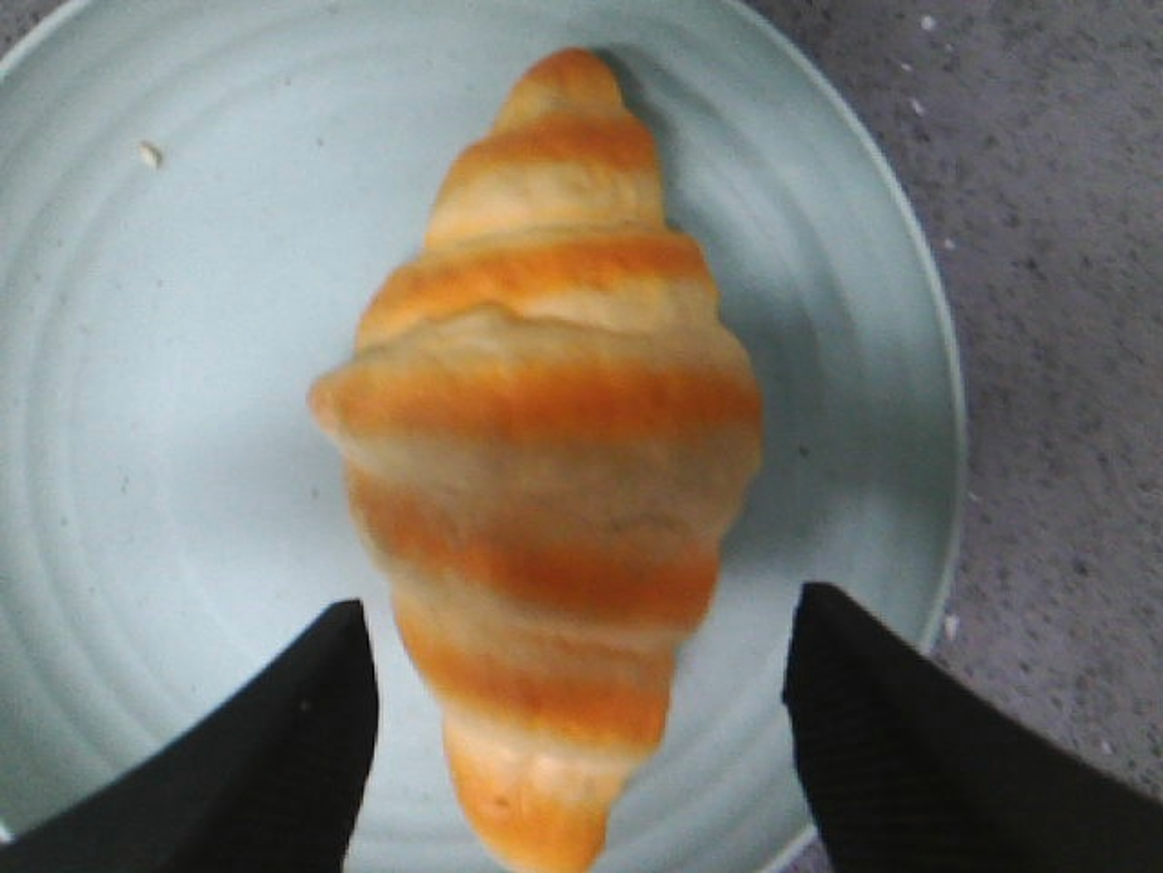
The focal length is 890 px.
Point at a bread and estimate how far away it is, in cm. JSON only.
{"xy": [542, 410], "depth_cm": 14.1}
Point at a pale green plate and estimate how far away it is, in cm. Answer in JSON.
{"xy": [178, 295], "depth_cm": 17.6}
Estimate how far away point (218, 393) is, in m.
0.178
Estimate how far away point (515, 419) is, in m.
0.141
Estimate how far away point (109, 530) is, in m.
0.175
